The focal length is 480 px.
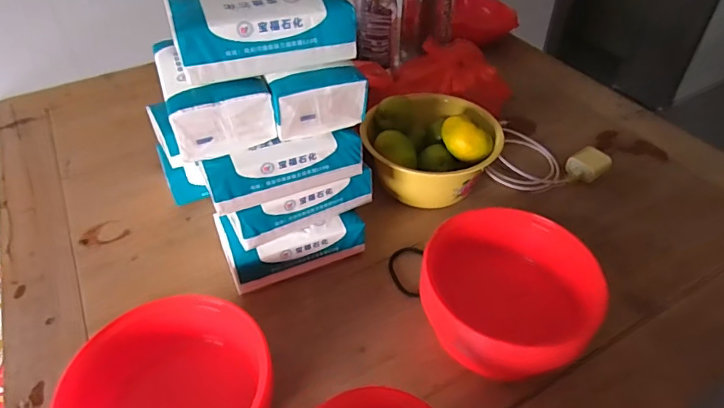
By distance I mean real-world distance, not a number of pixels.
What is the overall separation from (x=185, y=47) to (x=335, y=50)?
13.5cm

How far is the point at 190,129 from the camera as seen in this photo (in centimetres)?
42.7

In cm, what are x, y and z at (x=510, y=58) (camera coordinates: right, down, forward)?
(29.4, -28.8, 95.6)

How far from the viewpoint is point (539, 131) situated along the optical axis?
816 millimetres

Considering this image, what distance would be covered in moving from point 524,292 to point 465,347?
0.324 ft

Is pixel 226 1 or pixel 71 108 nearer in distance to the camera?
pixel 226 1

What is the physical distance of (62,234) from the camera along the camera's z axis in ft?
2.066

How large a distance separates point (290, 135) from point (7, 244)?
17.03 inches

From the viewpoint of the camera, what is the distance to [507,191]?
67.5 cm

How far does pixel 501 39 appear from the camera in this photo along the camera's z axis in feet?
3.304

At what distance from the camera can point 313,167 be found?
0.487m

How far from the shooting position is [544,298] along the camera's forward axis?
1.589 ft

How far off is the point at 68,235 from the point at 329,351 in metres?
0.386

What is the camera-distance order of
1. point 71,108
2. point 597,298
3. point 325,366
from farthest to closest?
point 71,108 > point 325,366 > point 597,298

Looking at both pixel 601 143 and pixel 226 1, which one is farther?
pixel 601 143

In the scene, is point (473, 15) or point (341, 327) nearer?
point (341, 327)

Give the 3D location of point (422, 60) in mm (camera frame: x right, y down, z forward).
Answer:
(102, -242, 812)

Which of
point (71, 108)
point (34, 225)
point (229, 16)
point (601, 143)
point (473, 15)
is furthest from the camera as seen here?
point (473, 15)

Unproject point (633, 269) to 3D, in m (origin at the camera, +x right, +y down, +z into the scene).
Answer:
(0.318, 0.076, 0.565)

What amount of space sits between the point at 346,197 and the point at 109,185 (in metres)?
0.381

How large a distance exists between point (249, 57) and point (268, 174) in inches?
4.26

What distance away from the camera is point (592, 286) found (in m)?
0.460

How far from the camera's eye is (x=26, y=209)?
2.180 ft
